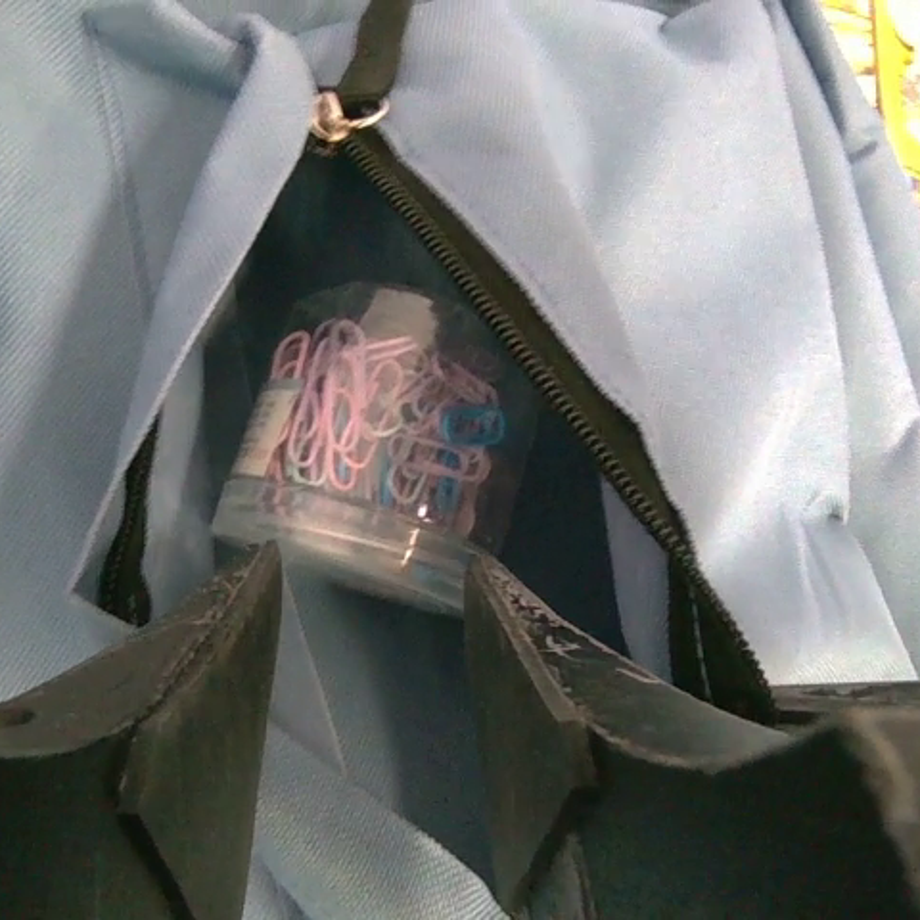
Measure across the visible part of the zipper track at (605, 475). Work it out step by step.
Actual size ≈ 12.3 cm
Endpoints: (361, 130), (773, 712)
Size in the image = sqrt((773 - 361)^2 + (712 - 130)^2) = 713 px
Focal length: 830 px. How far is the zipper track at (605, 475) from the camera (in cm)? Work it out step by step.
Distance = focal length * actual size / size in the image = 830 * 12.3 / 713 = 14.3 cm
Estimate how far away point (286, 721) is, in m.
0.181
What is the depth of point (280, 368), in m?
0.166
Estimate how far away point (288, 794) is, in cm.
14.7
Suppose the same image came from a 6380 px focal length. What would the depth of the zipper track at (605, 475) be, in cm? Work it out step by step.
Distance = focal length * actual size / size in the image = 6380 * 12.3 / 713 = 110.1 cm
